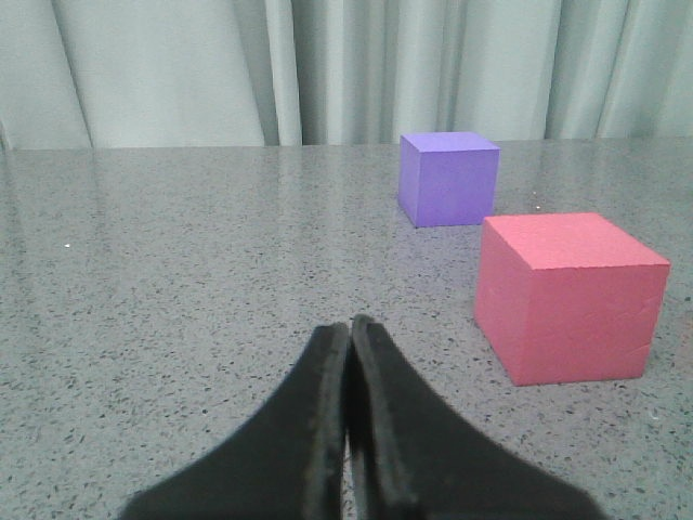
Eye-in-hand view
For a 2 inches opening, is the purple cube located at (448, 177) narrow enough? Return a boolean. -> false
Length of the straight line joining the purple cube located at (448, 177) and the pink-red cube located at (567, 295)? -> 7.3 inches
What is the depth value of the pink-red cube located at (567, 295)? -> 8.7 inches
